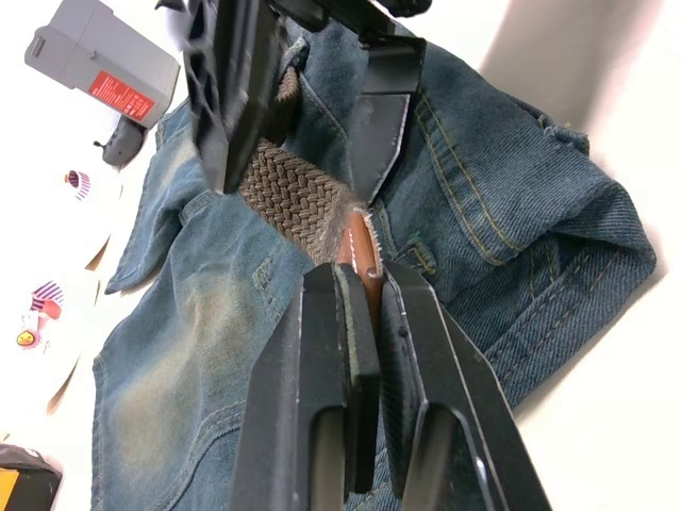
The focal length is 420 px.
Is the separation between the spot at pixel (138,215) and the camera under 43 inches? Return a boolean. True
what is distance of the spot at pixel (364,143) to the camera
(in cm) 18.7 centimeters
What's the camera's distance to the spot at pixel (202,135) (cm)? 14.2 centimeters
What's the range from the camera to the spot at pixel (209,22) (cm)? 11.3 centimeters
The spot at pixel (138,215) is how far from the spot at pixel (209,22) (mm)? 447 millimeters
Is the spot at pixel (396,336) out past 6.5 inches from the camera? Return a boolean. False
